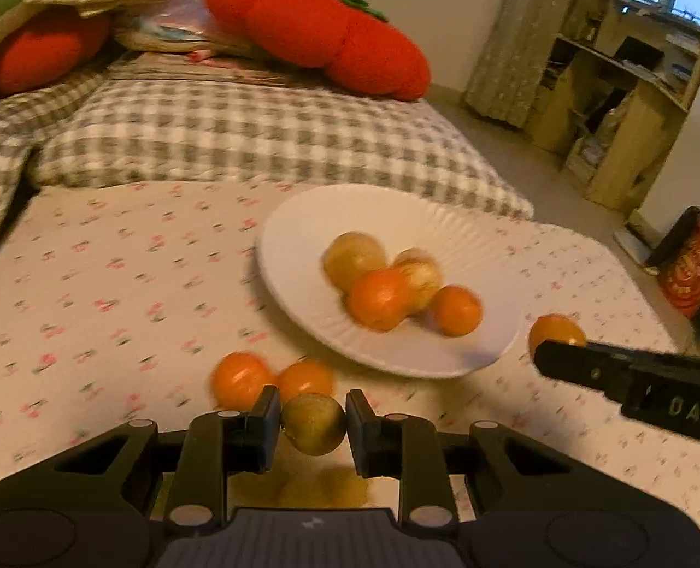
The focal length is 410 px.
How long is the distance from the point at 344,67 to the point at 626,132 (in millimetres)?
1683

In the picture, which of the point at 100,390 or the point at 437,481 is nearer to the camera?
the point at 437,481

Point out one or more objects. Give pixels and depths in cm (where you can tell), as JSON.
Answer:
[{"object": "white plate", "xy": [302, 279], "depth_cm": 28.9}, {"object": "small brownish fruit", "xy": [314, 423], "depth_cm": 13.1}, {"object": "red bag", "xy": [690, 268]}]

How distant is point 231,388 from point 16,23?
0.52m

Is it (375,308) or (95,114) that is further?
(95,114)

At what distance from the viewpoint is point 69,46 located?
0.38 m

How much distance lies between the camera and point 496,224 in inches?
18.81

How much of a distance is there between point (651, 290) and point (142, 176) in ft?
5.37

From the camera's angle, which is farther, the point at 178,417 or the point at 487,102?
the point at 487,102

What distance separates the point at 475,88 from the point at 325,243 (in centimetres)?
221.9

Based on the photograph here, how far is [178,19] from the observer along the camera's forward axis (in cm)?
47.8

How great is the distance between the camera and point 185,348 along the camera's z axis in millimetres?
253

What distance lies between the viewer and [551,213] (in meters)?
1.48

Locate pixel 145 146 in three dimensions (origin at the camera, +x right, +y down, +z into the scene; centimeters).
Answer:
(-19.9, -14.0, 35.1)

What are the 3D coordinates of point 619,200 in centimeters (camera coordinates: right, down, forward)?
(139.3, -43.8, 172.4)

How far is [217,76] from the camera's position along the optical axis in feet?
1.51

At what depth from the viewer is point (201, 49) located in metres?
0.51

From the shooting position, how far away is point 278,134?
0.40m
